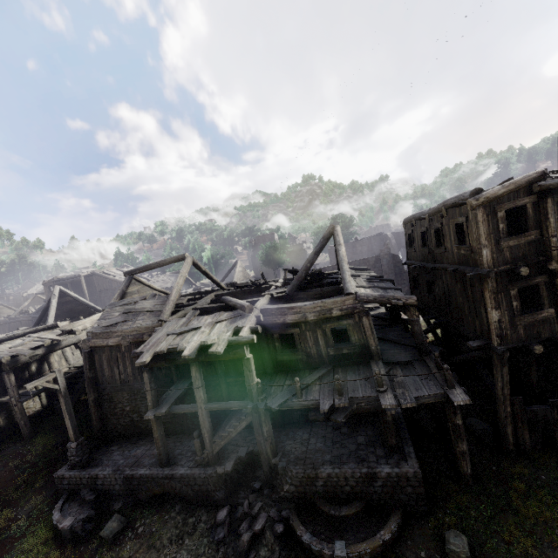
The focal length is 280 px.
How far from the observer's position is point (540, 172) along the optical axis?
31.5 feet

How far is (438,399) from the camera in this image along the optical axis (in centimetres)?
955

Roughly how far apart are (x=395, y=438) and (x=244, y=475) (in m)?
6.47

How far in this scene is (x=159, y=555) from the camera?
9.93 m

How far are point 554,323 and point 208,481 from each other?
14.2 metres

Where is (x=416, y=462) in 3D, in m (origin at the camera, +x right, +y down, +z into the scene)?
(4.65, 6.21, 9.45)

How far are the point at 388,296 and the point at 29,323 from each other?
171 ft

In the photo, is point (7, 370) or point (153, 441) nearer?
point (153, 441)

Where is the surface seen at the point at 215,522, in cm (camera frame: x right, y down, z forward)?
(-238, 918, 1051)

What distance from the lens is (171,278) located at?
135ft

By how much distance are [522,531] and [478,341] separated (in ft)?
18.8

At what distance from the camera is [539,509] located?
342 inches

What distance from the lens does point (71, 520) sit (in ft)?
36.6

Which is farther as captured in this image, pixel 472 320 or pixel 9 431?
pixel 9 431

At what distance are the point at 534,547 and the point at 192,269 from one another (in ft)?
159

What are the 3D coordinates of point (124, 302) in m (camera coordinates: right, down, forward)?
(-9.00, 1.34, 16.22)

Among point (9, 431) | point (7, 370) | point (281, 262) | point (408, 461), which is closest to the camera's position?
point (408, 461)

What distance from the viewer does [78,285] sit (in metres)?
43.0

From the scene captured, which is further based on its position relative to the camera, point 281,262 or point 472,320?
point 281,262

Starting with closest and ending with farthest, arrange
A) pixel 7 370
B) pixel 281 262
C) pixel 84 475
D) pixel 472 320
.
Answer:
pixel 472 320, pixel 84 475, pixel 7 370, pixel 281 262

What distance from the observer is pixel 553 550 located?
7801 mm

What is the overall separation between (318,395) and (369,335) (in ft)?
11.1

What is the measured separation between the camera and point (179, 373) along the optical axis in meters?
14.0
